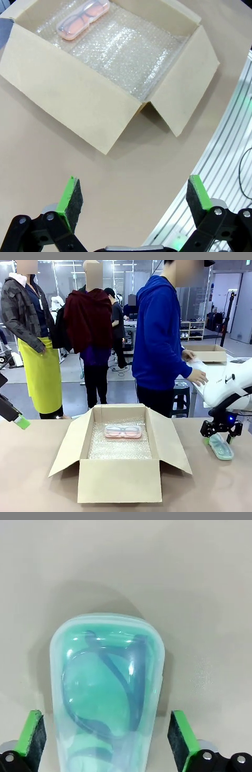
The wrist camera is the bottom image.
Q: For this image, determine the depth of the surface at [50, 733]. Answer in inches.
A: 6.4
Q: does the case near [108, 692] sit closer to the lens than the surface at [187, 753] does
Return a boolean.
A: False
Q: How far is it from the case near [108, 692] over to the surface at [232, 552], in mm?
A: 116
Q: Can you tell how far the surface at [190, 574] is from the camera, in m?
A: 0.131
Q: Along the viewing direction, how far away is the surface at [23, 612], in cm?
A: 13.3
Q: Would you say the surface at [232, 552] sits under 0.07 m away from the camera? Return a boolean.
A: False
